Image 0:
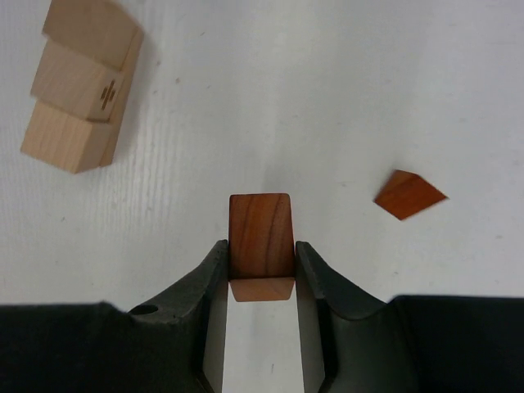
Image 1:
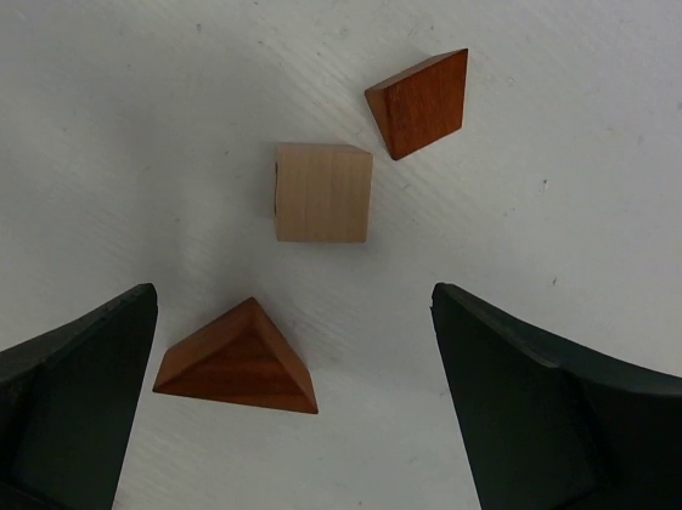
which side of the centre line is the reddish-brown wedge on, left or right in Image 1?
left
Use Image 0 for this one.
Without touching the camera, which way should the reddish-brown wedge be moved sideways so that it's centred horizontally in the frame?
left
